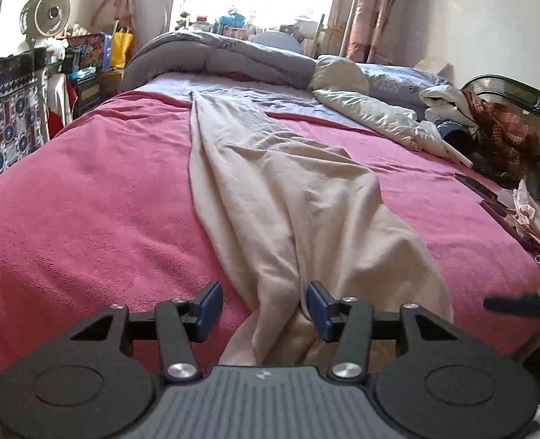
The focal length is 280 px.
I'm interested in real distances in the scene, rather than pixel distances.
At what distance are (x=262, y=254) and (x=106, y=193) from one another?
146 mm

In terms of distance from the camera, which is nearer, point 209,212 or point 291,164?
point 209,212

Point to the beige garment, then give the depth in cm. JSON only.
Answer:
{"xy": [287, 203], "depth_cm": 21.1}

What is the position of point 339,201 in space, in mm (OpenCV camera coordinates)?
(53, -14, 213)

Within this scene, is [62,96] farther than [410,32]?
No

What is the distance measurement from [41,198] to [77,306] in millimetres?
114

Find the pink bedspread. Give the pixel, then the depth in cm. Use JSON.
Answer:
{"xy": [77, 211], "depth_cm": 17.9}

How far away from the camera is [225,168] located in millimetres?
255

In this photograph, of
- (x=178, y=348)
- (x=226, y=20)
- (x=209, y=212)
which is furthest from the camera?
(x=226, y=20)

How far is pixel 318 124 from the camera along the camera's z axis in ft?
2.015

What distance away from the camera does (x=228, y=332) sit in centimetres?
14.2

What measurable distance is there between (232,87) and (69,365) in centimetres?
93.5

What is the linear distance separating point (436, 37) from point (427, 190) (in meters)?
2.316

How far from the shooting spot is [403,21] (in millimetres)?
2011

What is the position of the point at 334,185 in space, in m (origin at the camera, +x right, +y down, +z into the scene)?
(0.058, -0.030, 0.246)

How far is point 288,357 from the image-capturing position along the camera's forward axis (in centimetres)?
14.1

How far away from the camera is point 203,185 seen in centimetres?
25.3

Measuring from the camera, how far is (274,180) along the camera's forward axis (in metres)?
0.243

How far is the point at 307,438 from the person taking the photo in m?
0.039
